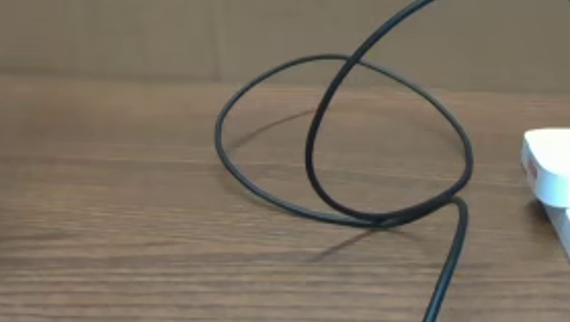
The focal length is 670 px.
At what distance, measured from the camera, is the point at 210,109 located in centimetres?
59.6

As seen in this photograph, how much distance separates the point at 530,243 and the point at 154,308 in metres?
0.23

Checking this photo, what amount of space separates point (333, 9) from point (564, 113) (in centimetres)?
22.3

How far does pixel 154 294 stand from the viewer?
38.8 cm

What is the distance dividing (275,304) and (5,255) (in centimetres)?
17.8

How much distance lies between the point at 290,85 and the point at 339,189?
7.30 inches

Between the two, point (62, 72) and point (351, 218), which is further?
point (62, 72)

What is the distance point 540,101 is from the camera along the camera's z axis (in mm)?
590

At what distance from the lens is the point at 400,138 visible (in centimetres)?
53.8

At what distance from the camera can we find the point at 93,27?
0.65 metres

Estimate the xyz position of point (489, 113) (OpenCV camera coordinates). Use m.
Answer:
(0.176, -0.041, 0.569)

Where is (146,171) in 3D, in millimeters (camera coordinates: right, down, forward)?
(-104, 7, 507)

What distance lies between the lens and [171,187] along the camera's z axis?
1.593 ft

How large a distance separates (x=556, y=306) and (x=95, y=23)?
0.49 meters

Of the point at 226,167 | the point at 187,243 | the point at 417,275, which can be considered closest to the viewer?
the point at 417,275

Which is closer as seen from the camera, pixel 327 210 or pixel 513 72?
pixel 327 210

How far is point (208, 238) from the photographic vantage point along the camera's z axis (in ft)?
1.42

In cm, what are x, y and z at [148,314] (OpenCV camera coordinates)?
(-7.5, 8.4, 37.5)

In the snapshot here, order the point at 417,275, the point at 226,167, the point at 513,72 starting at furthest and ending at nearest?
the point at 513,72 > the point at 226,167 > the point at 417,275

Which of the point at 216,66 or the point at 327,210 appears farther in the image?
the point at 216,66

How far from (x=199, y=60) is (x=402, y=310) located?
0.36 meters

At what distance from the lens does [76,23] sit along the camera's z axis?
65.4 centimetres

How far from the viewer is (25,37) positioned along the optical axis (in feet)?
2.21
